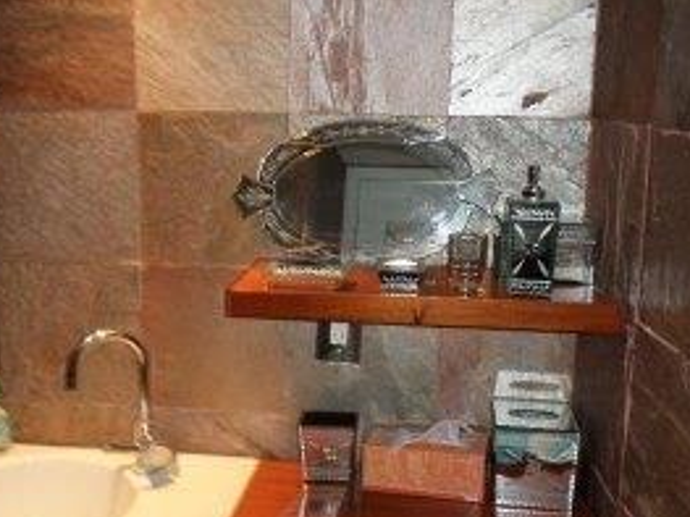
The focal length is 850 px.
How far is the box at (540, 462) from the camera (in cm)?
160.4
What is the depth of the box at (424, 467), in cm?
163.0
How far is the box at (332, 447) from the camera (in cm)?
173.8
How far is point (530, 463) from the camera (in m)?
1.53
